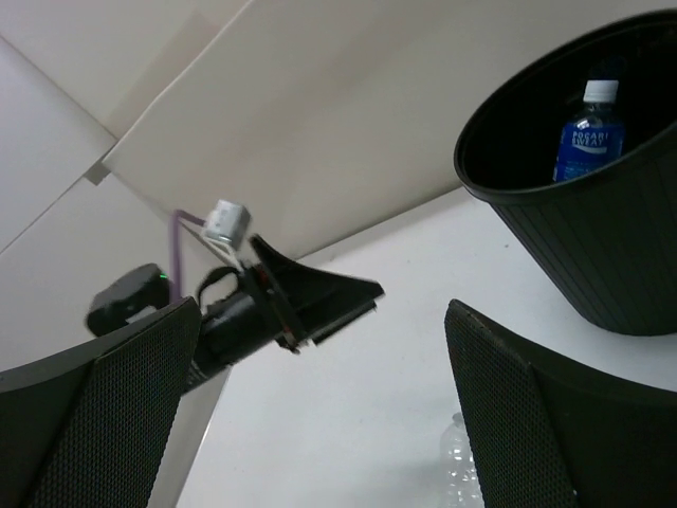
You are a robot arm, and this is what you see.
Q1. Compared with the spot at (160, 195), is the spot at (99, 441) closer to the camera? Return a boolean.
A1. true

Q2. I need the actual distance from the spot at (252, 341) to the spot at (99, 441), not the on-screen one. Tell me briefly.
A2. About 29.1 cm, straight-line.

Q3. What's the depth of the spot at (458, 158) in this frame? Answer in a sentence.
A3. The depth is 45.5 cm.

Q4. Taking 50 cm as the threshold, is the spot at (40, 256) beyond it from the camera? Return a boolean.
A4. true

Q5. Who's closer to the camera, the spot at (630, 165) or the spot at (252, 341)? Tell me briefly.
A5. Going with the spot at (630, 165).

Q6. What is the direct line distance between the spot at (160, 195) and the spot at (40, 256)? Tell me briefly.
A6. Roughly 31.7 cm in a straight line.

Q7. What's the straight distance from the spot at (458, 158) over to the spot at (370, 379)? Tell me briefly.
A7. Roughly 41.2 cm.

